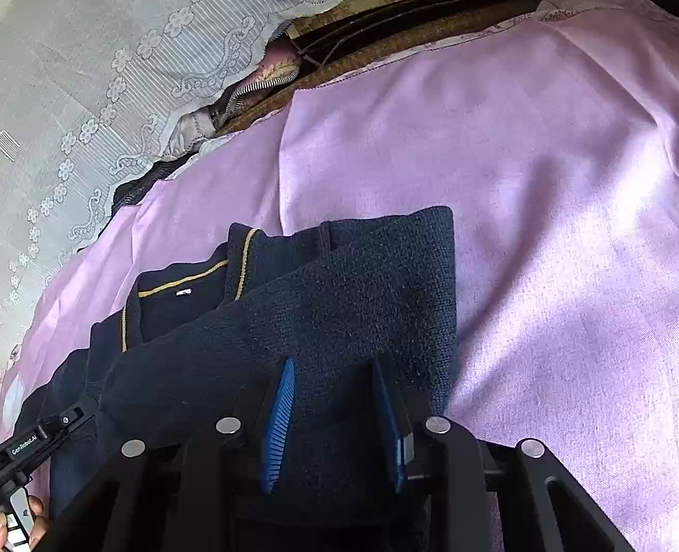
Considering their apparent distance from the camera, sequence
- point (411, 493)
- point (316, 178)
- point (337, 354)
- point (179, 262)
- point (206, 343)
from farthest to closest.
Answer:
point (179, 262)
point (316, 178)
point (206, 343)
point (337, 354)
point (411, 493)

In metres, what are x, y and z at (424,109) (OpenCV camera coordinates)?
(0.058, -0.112, 0.191)

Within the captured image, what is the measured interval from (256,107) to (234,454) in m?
0.483

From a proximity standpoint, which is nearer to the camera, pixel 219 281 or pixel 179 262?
pixel 219 281

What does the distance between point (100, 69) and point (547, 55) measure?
0.599m

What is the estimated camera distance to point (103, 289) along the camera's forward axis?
32.2cm

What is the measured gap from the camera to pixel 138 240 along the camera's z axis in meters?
0.328

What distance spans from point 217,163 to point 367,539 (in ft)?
1.065

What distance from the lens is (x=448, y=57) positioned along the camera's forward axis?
0.701 feet

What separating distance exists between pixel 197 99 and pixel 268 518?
51.1cm

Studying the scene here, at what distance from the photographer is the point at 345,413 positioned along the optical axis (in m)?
0.103

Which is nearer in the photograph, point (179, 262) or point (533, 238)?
point (533, 238)

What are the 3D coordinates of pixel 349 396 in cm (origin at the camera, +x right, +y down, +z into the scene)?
(0.4, 4.2, 10.6)

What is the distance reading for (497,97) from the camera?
0.545 feet

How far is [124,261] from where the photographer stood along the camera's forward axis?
326mm

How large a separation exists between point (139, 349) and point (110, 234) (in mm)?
337

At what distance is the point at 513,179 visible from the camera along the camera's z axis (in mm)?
139

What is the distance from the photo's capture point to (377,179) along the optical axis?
0.602 feet

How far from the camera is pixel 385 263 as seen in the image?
0.125 metres

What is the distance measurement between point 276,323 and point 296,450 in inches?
2.46

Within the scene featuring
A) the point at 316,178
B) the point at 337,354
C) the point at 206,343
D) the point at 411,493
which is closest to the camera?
the point at 411,493

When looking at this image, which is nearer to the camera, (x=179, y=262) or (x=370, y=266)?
(x=370, y=266)

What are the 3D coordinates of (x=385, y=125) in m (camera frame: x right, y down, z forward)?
(0.032, -0.103, 0.201)
